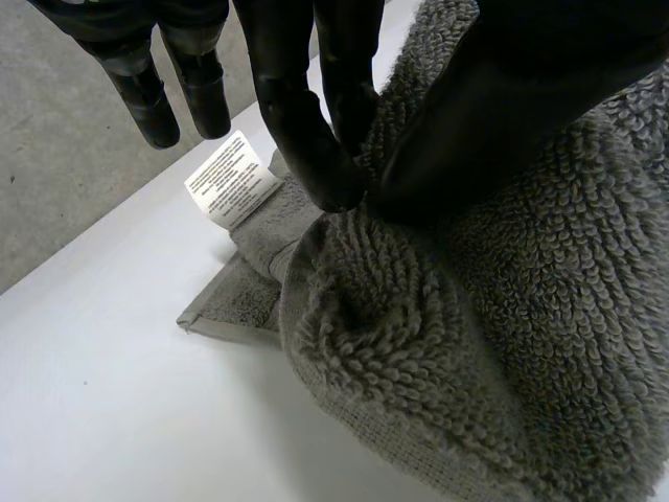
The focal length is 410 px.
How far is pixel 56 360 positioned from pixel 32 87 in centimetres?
38.7

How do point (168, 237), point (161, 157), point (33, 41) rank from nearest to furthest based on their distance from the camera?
1. point (168, 237)
2. point (33, 41)
3. point (161, 157)

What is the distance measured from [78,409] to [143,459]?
0.083 meters

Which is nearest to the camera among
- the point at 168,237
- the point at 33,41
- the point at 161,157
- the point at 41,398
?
the point at 41,398

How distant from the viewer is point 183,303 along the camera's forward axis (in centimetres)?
26.4

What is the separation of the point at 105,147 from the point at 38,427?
1.405 ft

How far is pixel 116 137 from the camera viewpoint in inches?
22.14

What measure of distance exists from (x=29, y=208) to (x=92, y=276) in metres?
0.218

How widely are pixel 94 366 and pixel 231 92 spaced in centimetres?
50.3

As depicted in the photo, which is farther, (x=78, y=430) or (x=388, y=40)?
(x=388, y=40)

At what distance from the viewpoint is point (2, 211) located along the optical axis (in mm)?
507

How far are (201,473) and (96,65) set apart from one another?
563mm

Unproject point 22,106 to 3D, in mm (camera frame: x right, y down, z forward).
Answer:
(-382, -181, 495)

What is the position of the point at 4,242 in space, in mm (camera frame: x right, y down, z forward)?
(-420, -16, 515)

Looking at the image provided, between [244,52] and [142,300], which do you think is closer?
[142,300]

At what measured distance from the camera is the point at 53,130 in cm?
51.9

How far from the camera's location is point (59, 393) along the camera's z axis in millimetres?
254

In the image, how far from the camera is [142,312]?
28.1 centimetres

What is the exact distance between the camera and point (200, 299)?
25.5 cm

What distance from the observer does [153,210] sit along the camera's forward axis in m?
0.469

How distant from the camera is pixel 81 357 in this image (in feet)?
0.909

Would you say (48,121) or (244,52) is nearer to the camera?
(48,121)

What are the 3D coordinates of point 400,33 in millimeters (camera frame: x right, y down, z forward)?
(91, -306, 565)
